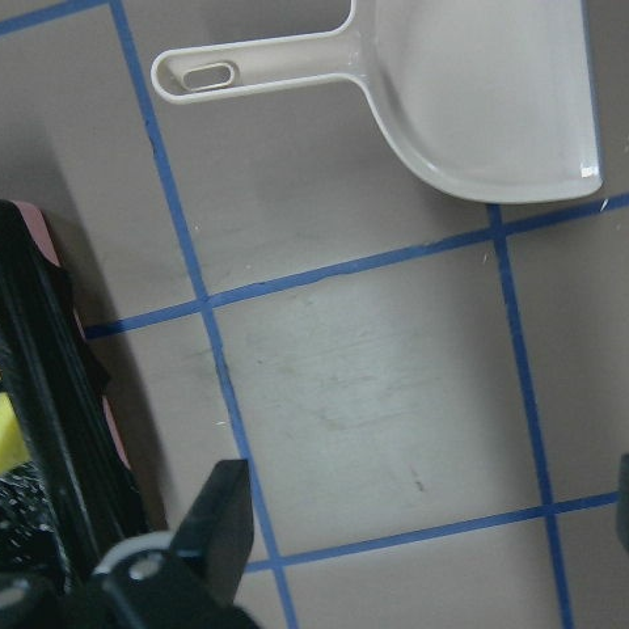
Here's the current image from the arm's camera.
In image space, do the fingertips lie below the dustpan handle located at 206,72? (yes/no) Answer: Yes
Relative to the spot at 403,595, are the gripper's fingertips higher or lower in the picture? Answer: Higher
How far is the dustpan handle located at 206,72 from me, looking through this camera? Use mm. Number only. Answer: 374
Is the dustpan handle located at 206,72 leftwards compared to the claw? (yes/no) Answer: Yes
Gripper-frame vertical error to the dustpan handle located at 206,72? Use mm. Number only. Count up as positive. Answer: +137
